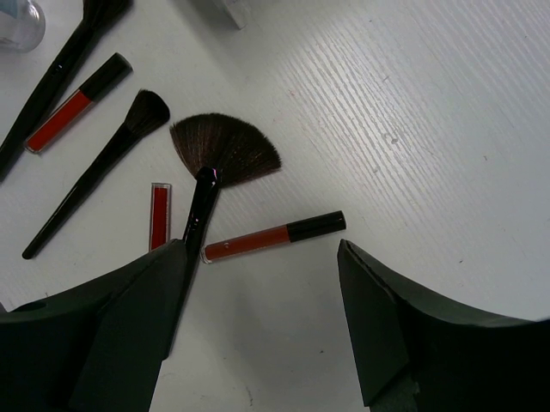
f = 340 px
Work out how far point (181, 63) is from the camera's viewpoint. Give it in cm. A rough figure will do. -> That's 24 cm.
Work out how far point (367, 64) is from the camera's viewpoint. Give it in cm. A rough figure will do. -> That's 22 cm.
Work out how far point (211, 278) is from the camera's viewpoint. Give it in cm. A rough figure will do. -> That's 25 cm.
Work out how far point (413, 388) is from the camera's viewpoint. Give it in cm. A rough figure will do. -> That's 7 cm.
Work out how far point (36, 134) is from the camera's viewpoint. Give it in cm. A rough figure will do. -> That's 25 cm.
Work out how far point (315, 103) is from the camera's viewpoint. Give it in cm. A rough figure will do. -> That's 23 cm.
